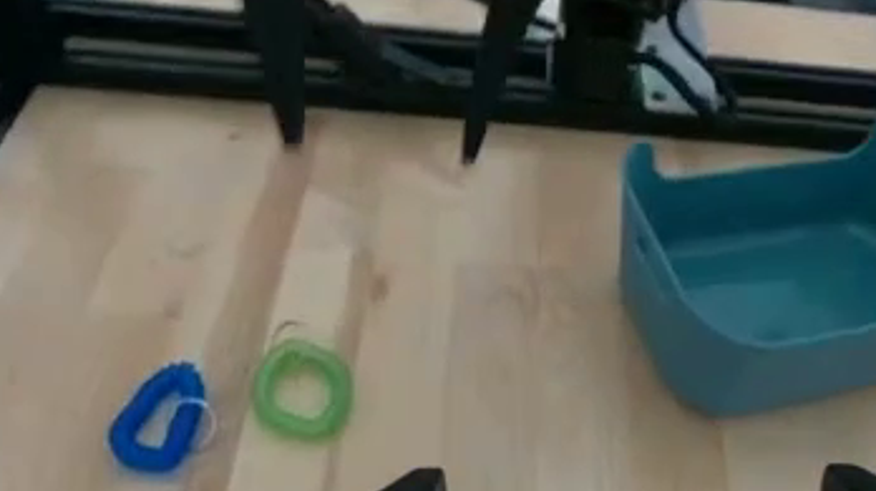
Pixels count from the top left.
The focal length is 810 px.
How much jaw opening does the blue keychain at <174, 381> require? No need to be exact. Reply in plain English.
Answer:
Side to side, the width of the blue keychain at <174, 381> is about 5 cm.
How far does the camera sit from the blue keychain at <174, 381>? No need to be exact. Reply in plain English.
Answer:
The camera is separated from the blue keychain at <174, 381> by 39 cm.
